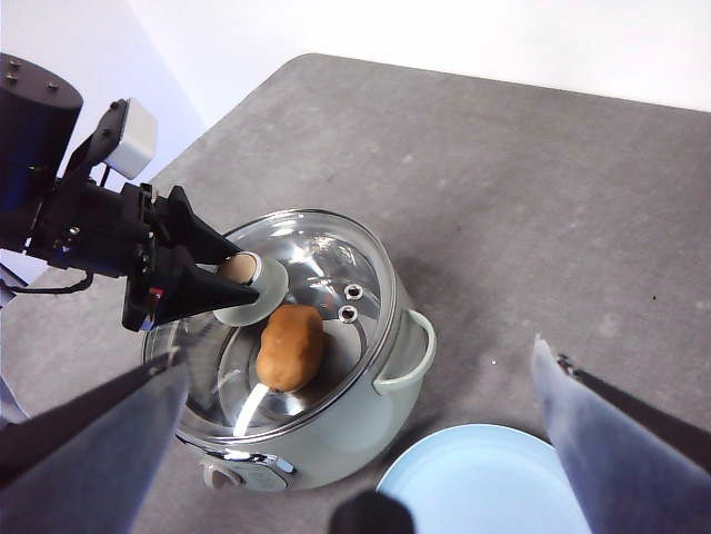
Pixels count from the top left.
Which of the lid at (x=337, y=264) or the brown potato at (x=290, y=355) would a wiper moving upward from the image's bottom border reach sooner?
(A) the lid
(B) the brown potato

(B) the brown potato

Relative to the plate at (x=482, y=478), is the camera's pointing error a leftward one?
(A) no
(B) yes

(B) yes

